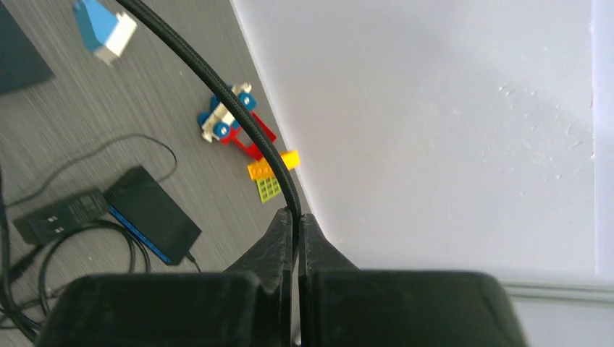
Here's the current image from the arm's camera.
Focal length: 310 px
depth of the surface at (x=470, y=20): 20.5 inches
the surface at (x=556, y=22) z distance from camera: 18.8 inches
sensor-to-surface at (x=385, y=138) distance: 26.8 inches
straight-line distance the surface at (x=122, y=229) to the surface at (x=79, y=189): 2.8 inches
